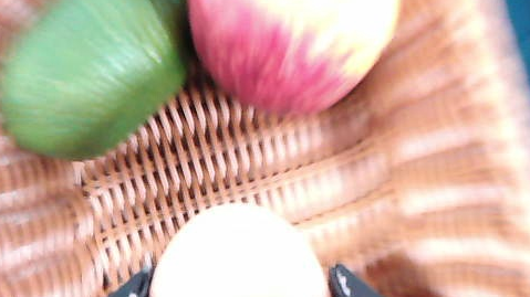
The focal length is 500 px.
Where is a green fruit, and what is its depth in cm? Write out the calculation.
Location: (95, 67)
Endpoints: (50, 8), (149, 115)
Span in pixels = √((149 − 50)² + (115 − 8)²) = 146 px
Actual span ≈ 5.0 cm
Distance from the camera = focal length × actual span ÷ span in pixels = 500 × 5.0 ÷ 146 = 17.1 cm
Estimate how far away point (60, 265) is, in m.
0.200
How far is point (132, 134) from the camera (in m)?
0.201
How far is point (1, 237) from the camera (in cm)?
18.0
